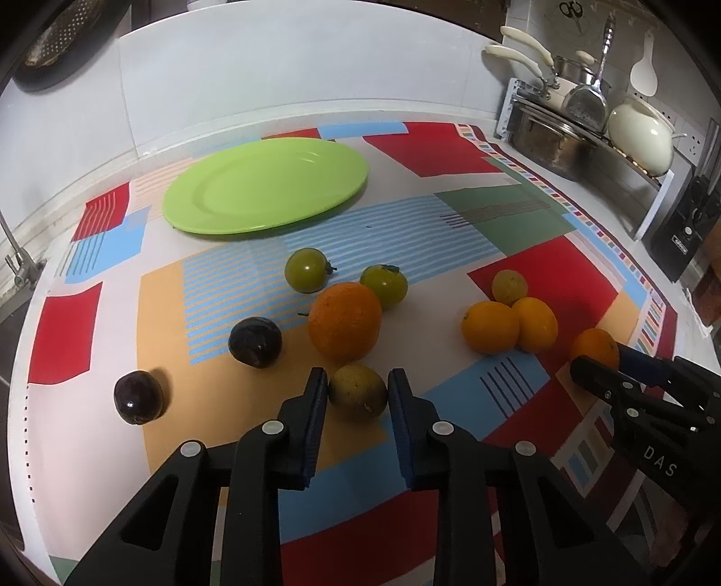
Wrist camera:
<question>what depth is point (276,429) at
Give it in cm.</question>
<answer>7.3 centimeters.</answer>
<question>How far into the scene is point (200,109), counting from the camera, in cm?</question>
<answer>26.4 centimeters.</answer>
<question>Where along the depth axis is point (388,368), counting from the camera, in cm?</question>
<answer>14.7 centimeters.</answer>
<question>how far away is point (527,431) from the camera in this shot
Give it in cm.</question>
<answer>12.4 centimeters.</answer>
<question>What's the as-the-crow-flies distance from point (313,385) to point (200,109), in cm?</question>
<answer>39.8 centimeters.</answer>
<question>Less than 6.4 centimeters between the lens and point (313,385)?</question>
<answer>No.</answer>
